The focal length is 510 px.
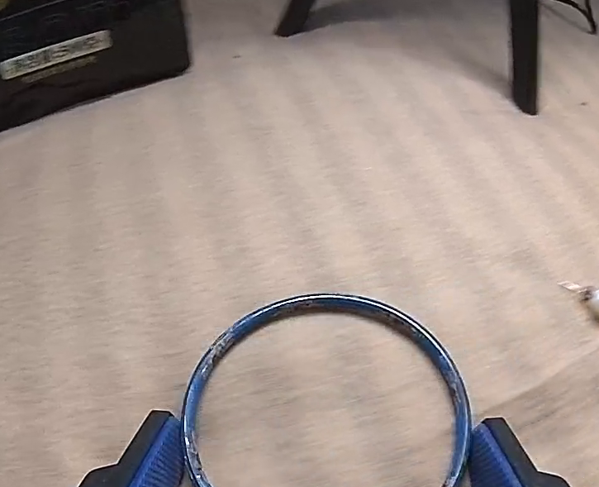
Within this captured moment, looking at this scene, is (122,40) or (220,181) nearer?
(220,181)

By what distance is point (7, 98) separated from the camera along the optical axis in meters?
0.18

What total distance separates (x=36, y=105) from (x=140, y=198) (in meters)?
0.08

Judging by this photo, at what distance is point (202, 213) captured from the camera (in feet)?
0.51

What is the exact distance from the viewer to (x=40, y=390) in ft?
0.39

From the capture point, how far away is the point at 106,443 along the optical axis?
0.11 meters

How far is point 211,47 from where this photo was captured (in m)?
0.22

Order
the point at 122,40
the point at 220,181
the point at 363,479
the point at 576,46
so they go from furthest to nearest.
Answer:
the point at 576,46 → the point at 122,40 → the point at 220,181 → the point at 363,479

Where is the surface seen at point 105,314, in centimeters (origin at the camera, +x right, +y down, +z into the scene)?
(-5.4, 1.9, 13.4)

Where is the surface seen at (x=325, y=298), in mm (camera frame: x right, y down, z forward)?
(7, 15, 136)

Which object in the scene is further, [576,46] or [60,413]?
[576,46]

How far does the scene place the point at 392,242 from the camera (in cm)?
15.0

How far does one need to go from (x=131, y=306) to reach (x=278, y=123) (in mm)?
87

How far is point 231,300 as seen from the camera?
5.40 inches

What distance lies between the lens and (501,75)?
215mm

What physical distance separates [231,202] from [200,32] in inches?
4.58

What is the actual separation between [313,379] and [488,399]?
46mm

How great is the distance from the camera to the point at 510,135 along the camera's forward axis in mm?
186

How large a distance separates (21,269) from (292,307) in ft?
0.28

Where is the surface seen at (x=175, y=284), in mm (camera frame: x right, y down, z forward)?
(-35, 11, 141)

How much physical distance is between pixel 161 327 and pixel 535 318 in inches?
4.13

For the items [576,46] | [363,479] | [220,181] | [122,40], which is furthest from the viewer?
[576,46]

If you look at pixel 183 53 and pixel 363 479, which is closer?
pixel 363 479
